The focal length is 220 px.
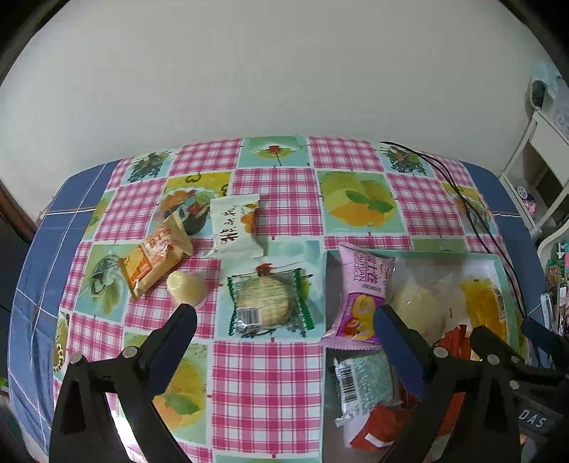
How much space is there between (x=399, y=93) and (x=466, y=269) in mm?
330

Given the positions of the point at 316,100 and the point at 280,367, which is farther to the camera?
the point at 316,100

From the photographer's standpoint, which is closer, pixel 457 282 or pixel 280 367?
pixel 280 367

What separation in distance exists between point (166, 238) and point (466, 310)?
0.378 metres

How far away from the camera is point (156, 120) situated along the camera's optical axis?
1.075 ft

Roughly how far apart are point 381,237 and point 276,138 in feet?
0.827

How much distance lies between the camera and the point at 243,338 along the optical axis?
20.5 centimetres

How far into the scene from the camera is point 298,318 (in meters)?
0.212

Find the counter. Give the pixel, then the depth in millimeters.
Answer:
(266, 384), 180 millimeters

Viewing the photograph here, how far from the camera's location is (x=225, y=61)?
0.262 meters

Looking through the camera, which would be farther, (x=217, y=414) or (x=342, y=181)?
(x=342, y=181)

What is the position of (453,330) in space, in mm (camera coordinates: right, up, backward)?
(165, -83, -152)

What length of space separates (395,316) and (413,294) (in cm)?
11.7

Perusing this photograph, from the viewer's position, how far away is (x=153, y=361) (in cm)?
6.1

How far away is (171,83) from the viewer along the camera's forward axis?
0.911ft

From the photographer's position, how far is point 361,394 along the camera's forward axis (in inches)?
5.84

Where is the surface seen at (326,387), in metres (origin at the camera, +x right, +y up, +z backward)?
(0.041, -0.135, -0.173)

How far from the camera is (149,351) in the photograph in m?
0.064
